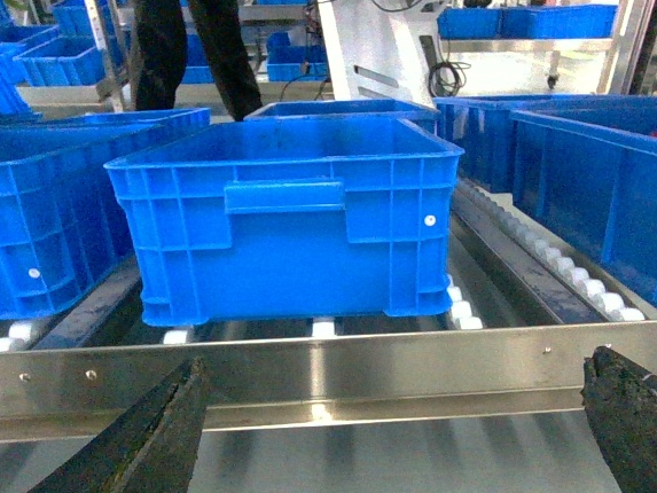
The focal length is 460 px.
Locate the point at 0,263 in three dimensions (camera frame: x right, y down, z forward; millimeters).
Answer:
(-327, 17, 470)

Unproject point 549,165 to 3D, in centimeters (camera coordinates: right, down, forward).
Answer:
(33.8, -12.4, 69.5)

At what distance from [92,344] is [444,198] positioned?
34.7 cm

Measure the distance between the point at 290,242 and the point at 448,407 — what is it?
0.22 metres

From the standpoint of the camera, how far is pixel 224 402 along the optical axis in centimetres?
41.8

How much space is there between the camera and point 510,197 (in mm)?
921

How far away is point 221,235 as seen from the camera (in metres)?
0.42

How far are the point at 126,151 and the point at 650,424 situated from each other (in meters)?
0.70

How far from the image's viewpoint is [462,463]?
685mm

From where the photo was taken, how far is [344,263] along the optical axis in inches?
17.26

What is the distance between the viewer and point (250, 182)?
40.1 centimetres

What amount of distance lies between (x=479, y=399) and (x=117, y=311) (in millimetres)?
372

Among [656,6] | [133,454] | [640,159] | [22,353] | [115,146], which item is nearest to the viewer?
[133,454]

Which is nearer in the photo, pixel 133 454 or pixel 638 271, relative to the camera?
pixel 133 454

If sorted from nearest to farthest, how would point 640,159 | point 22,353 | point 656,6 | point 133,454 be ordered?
point 133,454 → point 22,353 → point 640,159 → point 656,6

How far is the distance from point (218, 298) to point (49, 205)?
0.20 m

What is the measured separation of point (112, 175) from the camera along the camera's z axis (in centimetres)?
40.9

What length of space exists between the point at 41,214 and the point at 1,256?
0.175 ft

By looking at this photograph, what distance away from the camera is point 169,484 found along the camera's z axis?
7.9cm

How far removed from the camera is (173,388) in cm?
8.5

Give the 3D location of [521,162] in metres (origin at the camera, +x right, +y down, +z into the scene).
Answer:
(0.336, -0.147, 0.796)

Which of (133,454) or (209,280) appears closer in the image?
(133,454)
